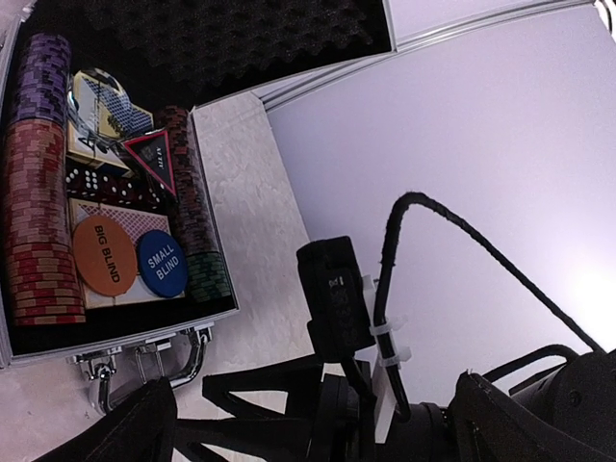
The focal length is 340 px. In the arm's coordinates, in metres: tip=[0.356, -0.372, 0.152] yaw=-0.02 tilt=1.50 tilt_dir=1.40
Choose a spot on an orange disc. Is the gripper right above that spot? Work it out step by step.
Orange disc: at (106, 259)
Going straight down, the gripper lands at: (70, 424)
Gap right in the picture ≈ -0.038 m (as if seen from straight overhead; perspective puts the point's pixel right of the landing spot)
Gap up in the picture ≈ 0.083 m
Picture right, in the arm's axes = (cos(yaw), sin(yaw)) = (cos(-0.02), sin(-0.02)) = (1.000, -0.020)
Picture up, in the arm's axes = (-sin(yaw), cos(yaw)) = (0.020, 1.000)
Move = gap right * picture right + gap up * picture up = -0.038 * (1.000, -0.020) + 0.083 * (0.020, 1.000) = (-0.036, 0.084) m
New position = tip + move = (0.356, -0.372) + (-0.036, 0.084) = (0.320, -0.288) m
Length of the move = sqrt((-0.036)^2 + 0.084^2) = 0.091 m
Lined up (within 0.02 m)? 0.091 >= 0.02, so no
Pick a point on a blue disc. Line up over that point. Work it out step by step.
Blue disc: at (164, 269)
Going straight down, the gripper lands at: (70, 424)
Gap right in the picture ≈ 0.002 m
Gap up in the picture ≈ 0.115 m
Picture right, in the arm's axes = (cos(yaw), sin(yaw)) = (cos(-0.02), sin(-0.02)) = (1.000, -0.020)
Picture up, in the arm's axes = (-sin(yaw), cos(yaw)) = (0.020, 1.000)
Move = gap right * picture right + gap up * picture up = 0.002 * (1.000, -0.020) + 0.115 * (0.020, 1.000) = (0.004, 0.115) m
New position = tip + move = (0.356, -0.372) + (0.004, 0.115) = (0.360, -0.257) m
Length of the move = sqrt(0.004^2 + 0.115^2) = 0.115 m
Lined up already (within 0.02 m)? 0.115 >= 0.02, so no
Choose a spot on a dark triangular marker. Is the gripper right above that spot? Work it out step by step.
Dark triangular marker: at (150, 151)
Going straight down, the gripper lands at: (70, 424)
Gap right in the picture ≈ -0.062 m (as if seen from straight overhead; perspective puts the point's pixel right of the landing spot)
Gap up in the picture ≈ 0.177 m
Picture right, in the arm's axes = (cos(yaw), sin(yaw)) = (cos(-0.02), sin(-0.02)) = (1.000, -0.020)
Picture up, in the arm's axes = (-sin(yaw), cos(yaw)) = (0.020, 1.000)
Move = gap right * picture right + gap up * picture up = -0.062 * (1.000, -0.020) + 0.177 * (0.020, 1.000) = (-0.058, 0.178) m
New position = tip + move = (0.356, -0.372) + (-0.058, 0.178) = (0.298, -0.194) m
Length of the move = sqrt((-0.058)^2 + 0.178^2) = 0.187 m
Lined up (within 0.02 m)? 0.187 >= 0.02, so no
